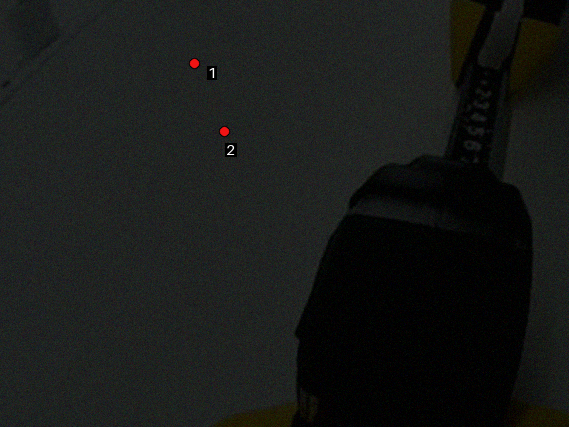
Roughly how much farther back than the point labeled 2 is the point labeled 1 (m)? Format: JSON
{"estimate_m": 0.054}
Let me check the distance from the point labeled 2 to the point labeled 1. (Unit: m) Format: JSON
{"estimate_m": 0.084}
